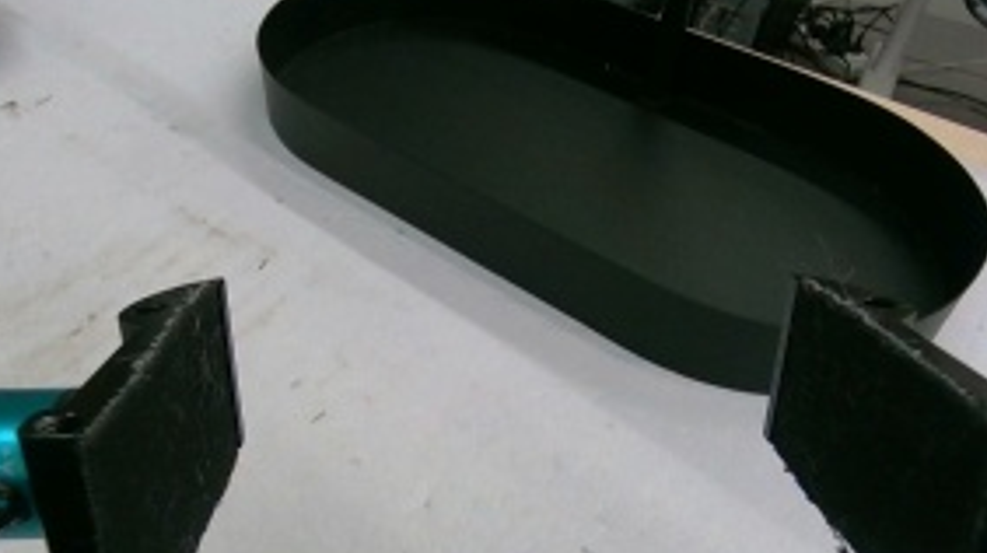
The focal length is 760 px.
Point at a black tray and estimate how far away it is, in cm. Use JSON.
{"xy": [652, 173], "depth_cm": 31.2}
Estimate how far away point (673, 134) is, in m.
0.331
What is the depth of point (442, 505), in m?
0.204
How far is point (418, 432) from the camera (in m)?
0.220
